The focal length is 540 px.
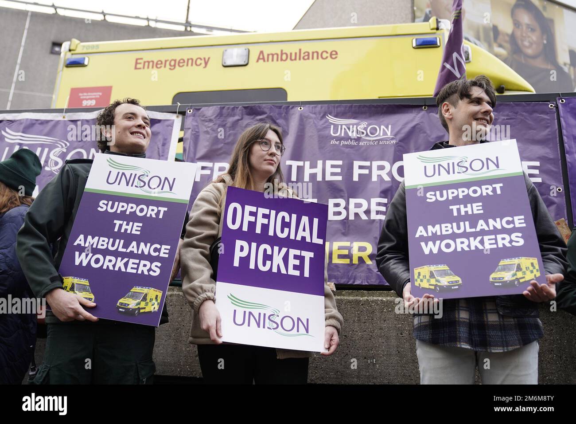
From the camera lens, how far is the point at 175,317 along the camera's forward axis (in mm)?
4016

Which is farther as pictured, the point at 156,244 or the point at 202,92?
the point at 202,92

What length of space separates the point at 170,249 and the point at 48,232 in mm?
640

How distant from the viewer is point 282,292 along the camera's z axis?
277 cm

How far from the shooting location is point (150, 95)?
254 inches

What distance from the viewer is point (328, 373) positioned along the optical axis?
3822mm

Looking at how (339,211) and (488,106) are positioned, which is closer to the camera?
(488,106)

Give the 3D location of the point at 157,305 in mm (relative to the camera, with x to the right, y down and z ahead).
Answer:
(-650, 469, 2707)

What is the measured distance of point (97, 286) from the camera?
2.71m

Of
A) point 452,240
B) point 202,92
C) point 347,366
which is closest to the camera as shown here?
point 452,240

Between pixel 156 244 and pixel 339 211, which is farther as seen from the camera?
pixel 339 211

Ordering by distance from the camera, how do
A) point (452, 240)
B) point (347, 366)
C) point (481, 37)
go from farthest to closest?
point (481, 37) → point (347, 366) → point (452, 240)

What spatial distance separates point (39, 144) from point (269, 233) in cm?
320

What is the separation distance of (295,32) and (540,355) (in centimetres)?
426

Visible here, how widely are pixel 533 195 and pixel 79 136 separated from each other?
3954mm

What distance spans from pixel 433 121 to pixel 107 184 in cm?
278

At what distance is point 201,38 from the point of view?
6.55 meters

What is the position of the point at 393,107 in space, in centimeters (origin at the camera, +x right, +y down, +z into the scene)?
(90, -90, 463)

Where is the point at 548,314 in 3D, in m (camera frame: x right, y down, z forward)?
(1.80, 0.71, 3.75)

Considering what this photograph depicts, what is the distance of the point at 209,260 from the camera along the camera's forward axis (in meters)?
2.86

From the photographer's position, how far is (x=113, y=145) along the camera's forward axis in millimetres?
3320

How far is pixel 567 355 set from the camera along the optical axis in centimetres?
368

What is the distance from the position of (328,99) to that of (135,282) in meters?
3.73
